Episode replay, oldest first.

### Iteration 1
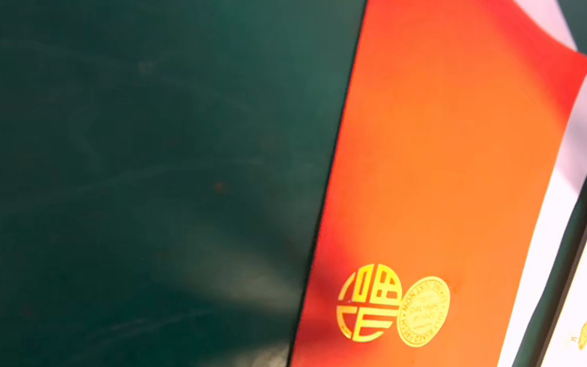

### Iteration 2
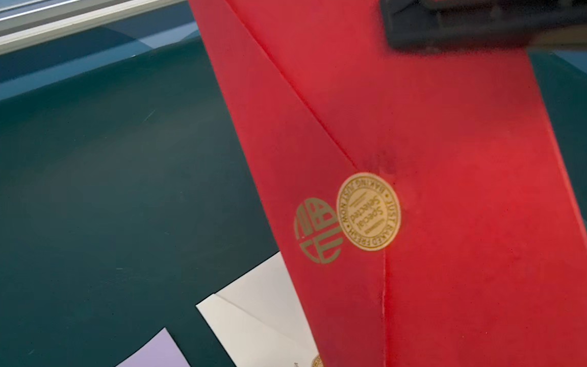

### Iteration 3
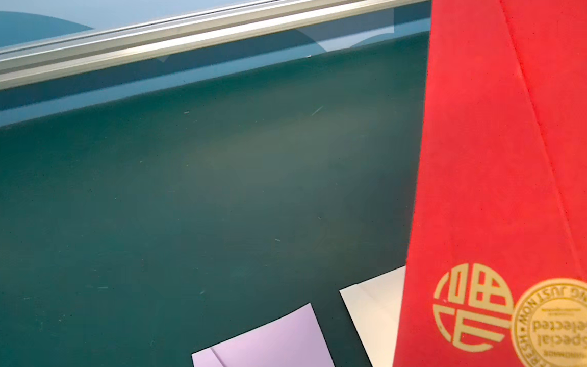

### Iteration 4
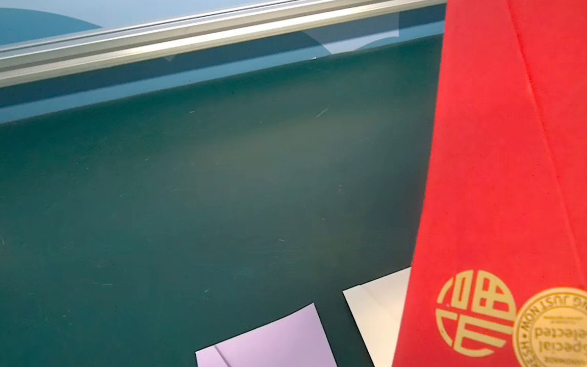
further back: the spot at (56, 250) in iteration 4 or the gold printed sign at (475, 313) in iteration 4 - The spot at (56, 250) in iteration 4.

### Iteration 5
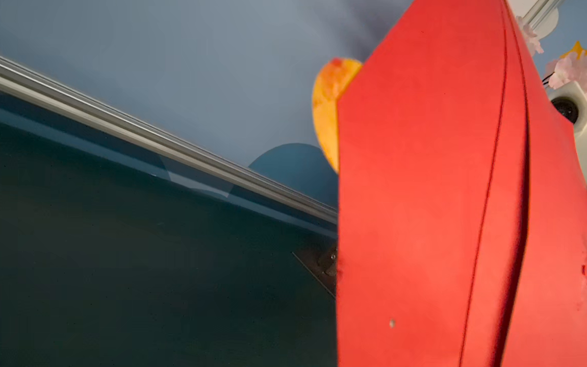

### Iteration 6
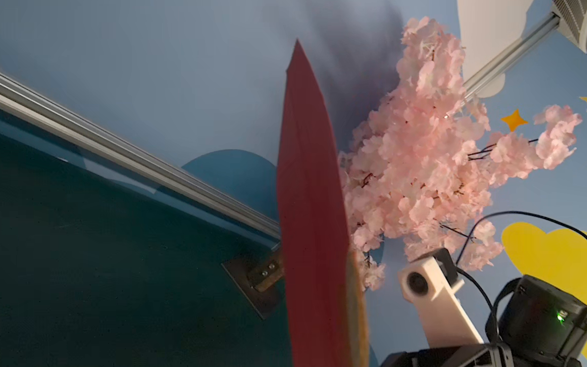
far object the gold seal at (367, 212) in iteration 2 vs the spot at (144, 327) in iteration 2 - The spot at (144, 327) in iteration 2.
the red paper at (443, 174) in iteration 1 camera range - 11.5 cm.
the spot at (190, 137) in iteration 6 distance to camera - 66.2 cm.
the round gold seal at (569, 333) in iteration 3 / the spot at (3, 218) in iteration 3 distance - 52.3 cm.
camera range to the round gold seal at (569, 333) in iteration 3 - 6.7 cm.
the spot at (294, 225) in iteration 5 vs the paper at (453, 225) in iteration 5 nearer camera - The paper at (453, 225) in iteration 5.
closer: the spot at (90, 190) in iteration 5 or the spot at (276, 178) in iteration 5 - The spot at (90, 190) in iteration 5.
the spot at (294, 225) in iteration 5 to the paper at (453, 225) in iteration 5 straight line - 73.1 cm.
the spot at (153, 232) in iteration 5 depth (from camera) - 51.5 cm.
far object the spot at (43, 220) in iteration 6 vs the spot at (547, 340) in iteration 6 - The spot at (43, 220) in iteration 6.
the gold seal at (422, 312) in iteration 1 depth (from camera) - 11.8 cm.
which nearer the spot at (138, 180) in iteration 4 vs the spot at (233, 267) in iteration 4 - The spot at (233, 267) in iteration 4.
